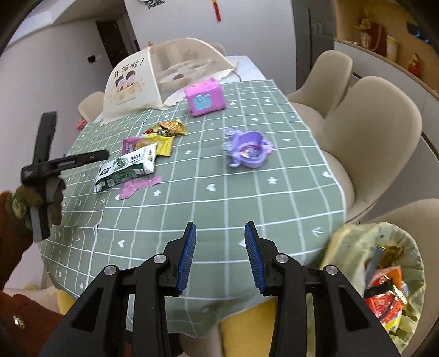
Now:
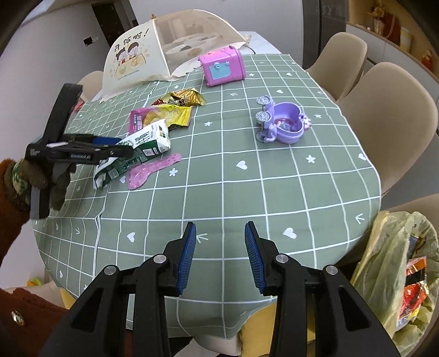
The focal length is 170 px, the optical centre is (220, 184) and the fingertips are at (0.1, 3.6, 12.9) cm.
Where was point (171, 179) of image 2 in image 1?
[155, 199]
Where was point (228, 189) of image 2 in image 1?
[198, 208]
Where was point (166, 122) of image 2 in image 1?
[155, 147]
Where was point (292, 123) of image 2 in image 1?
[259, 149]
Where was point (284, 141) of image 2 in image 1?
[249, 166]
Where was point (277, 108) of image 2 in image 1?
[244, 137]
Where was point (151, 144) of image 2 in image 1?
[139, 166]
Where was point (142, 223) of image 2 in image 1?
[130, 233]
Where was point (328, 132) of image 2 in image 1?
[294, 154]
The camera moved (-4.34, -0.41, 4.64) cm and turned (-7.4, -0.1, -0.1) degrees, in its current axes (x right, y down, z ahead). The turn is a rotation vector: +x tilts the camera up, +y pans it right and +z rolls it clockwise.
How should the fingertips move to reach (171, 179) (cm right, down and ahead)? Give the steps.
Match in image 1: (155, 199)
Lens distortion: too large to triangulate
Depth ≈ 23.6 cm
Right of the camera ≈ -7.0 cm
Down from the camera ≈ -0.7 cm
Offset = (right, down, depth) − fingertips = (-7.0, -0.7, 23.6) − (0.1, 3.6, 12.9) = (-7.1, -4.3, 10.7) cm
If I closed now, would that point be between the fingertips? no
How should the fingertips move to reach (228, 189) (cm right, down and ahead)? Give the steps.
Match in image 1: (198, 208)
Lens distortion: small
Without the rotation = (198, 208) rotated by (7.4, 0.1, 0.1) degrees = (198, 186)
Parallax in x = 198 − 228 = -30 px
Pixels from centre = 198 − 220 = -22 px
Depth = (focal length × move right − pixels from centre × move ahead) ÷ parallax = (170 × (-4.34) − (-22) × 4.64) ÷ (-30) = (-737.8 − (-102.08)) ÷ (-30) = -635.72 ÷ (-30) = 21.2 cm
Right of the camera = (x − centre x) × depth ÷ focal length = (228 − 220) × 21.2 ÷ 170 = 1.0 cm
Down from the camera = (y − centre y) × depth ÷ focal length = (189 − 184) × 21.2 ÷ 170 = 0.6 cm
Offset = (right, down, depth) − fingertips = (1.0, 0.6, 21.2) − (0.1, 3.6, 12.9) = (0.9, -3.0, 8.3) cm
If I closed now, would that point be between the fingertips? no
